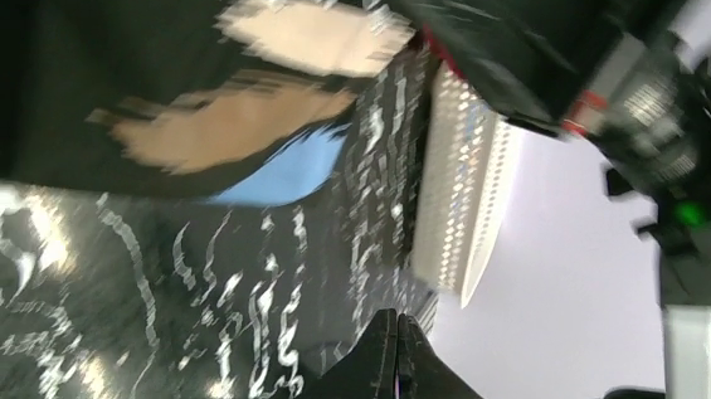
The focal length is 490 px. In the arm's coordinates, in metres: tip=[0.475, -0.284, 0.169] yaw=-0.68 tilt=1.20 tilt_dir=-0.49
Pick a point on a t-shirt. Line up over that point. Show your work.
T-shirt: at (183, 73)
Where the gripper would land: (51, 211)
Gap right in the picture ≈ 0.048 m
Gap up in the picture ≈ 0.044 m
Picture right, in the arm's axes = (cos(yaw), sin(yaw)) = (cos(-0.68), sin(-0.68)) = (0.778, -0.629)
Picture up, in the arm's axes = (-sin(yaw), cos(yaw)) = (0.629, 0.778)
Move = gap right × picture right + gap up × picture up = 0.048 × (0.778, -0.629) + 0.044 × (0.629, 0.778) = (0.065, 0.004) m
New position = tip + move = (0.475, -0.284) + (0.065, 0.004) = (0.540, -0.280) m
Length of the move = √(0.065² + 0.004²) = 0.065 m
Already lined up (within 0.02 m)? 0.065 ≥ 0.02, so no
